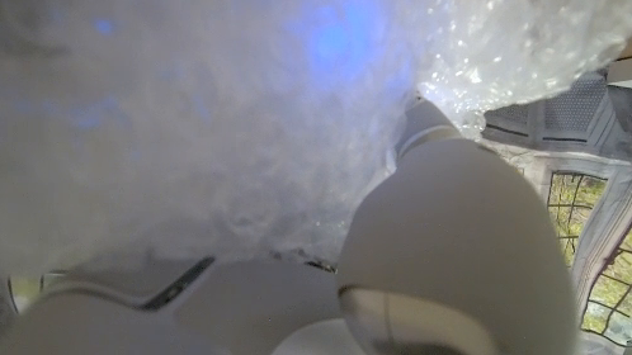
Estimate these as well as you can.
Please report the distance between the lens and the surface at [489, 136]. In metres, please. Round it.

0.53m

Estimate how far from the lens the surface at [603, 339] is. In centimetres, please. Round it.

68cm

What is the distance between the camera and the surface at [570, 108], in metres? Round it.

0.59m

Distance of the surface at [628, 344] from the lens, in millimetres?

674mm

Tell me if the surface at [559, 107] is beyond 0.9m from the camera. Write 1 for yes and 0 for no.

0

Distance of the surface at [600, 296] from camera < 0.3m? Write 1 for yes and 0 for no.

0

